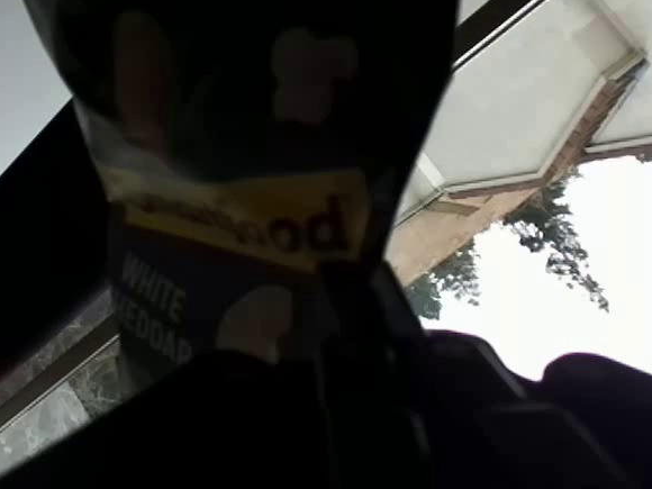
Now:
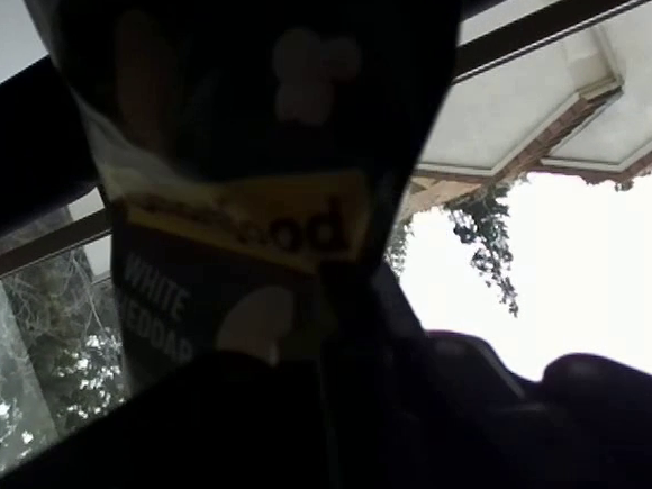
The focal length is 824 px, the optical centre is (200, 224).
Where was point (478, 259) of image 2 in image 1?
[552, 263]
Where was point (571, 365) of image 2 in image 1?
on the gripper
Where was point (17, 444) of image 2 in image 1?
out of view
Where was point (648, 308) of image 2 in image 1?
out of view
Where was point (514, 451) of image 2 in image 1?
on the gripper
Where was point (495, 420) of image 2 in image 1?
on the gripper
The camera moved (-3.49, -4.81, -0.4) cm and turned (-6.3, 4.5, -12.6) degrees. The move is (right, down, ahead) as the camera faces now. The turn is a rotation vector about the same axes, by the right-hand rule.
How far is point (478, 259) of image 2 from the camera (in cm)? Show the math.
Same point in image 1: (552, 263)
Lens distortion: small
Corrected for the turn = (552, 263) rotated by (6.3, -4.5, 12.6) degrees = (471, 240)
Disparity in y = 240 - 259 = -19 px
Pixels from centre = 240 - 224 = 16 px
Depth = (focal length * move down - pixels from centre * move ahead) / disparity = (824 * (-4.81) - 16 * (-0.4)) / (-19) = (-3963.44 - (-6.4)) / (-19) = -3957.04 / (-19) = 208.3 cm
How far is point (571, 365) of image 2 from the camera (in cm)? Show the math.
Same point in image 1: it moves with the camera, so can't triangulate
Depth by eye ≈ 12.1 cm
